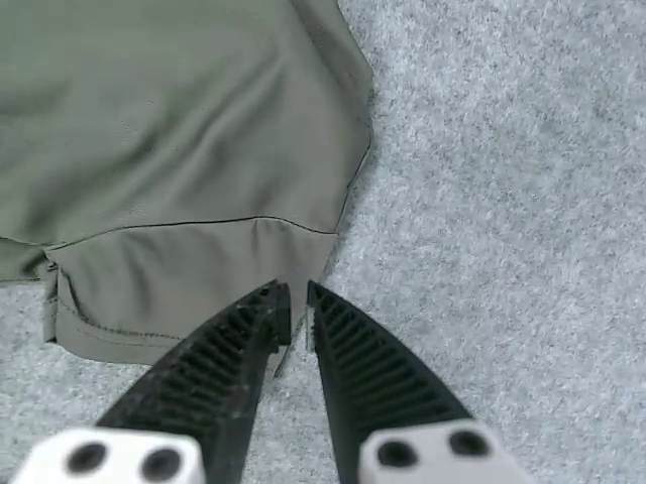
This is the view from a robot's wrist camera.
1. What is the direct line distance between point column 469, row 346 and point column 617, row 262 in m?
0.100 m.
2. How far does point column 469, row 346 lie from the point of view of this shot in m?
0.271 m.
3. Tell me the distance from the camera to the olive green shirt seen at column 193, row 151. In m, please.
0.217 m.
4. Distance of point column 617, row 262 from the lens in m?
0.271 m.
